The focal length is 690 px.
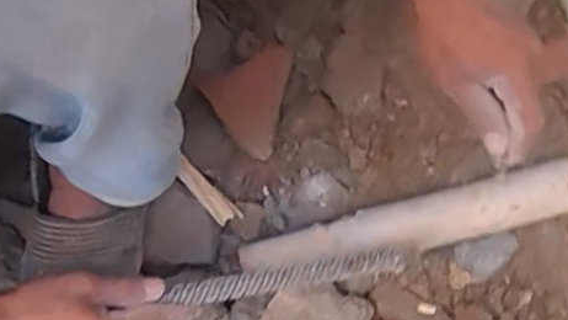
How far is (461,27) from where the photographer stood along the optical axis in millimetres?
448

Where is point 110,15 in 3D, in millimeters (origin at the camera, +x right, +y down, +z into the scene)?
(-57, -47, 235)

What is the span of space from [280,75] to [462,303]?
272mm

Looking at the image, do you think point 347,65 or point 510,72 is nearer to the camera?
point 510,72

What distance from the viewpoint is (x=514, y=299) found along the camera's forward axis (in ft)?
2.03

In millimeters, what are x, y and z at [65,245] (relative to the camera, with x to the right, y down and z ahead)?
(-181, 71, 577)

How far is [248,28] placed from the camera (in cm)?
66.0

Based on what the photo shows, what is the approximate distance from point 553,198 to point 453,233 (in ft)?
0.31

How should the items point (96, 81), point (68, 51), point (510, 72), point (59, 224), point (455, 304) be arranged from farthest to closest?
point (455, 304), point (59, 224), point (510, 72), point (96, 81), point (68, 51)

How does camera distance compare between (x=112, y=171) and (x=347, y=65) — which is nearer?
(x=112, y=171)

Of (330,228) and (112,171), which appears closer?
(112,171)

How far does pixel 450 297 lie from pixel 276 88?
0.26 meters

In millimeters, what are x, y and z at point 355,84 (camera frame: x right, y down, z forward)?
(67, -69, 646)

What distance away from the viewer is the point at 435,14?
0.45 metres

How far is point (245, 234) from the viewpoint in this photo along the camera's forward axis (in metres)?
0.65

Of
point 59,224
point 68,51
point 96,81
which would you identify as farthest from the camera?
point 59,224

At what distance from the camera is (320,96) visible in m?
0.65

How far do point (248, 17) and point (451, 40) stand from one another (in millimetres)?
258

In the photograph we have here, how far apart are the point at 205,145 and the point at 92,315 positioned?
21.9 cm

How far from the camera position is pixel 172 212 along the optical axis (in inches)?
25.30

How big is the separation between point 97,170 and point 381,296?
0.30m

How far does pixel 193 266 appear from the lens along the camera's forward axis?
0.64 meters

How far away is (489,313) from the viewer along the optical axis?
627 mm
